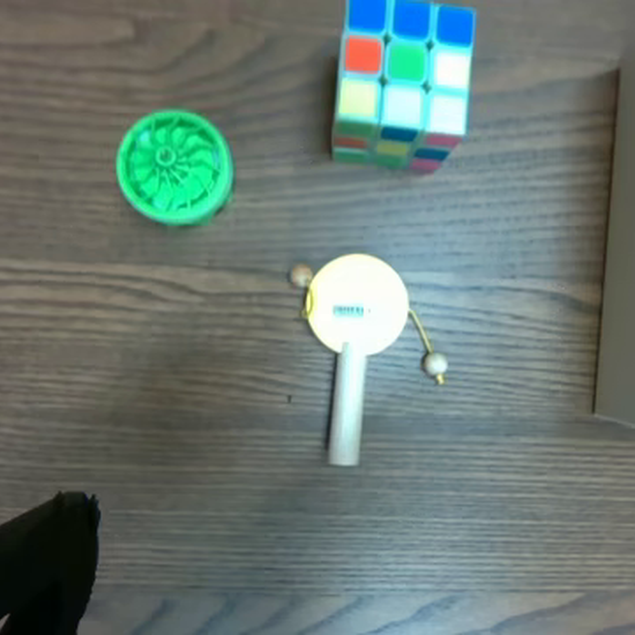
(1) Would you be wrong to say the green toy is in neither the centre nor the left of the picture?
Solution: yes
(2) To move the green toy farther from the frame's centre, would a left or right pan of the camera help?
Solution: right
